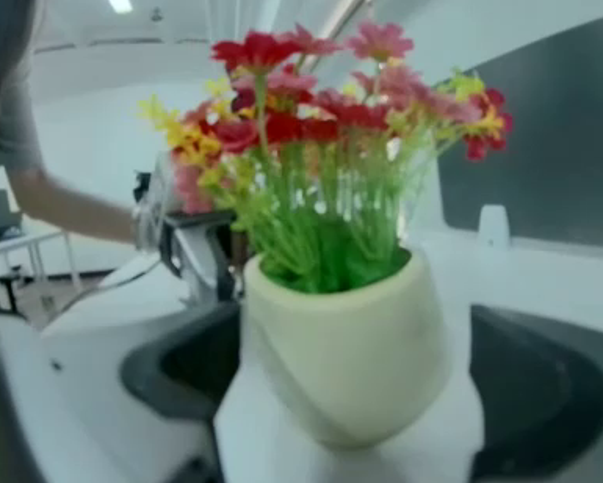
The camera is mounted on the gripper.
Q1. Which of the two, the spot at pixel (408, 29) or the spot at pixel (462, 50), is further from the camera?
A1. the spot at pixel (408, 29)

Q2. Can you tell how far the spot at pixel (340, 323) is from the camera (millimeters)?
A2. ~92 millimetres

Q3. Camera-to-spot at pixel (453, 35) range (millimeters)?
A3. ~418 millimetres

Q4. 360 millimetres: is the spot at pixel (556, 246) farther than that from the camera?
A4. no

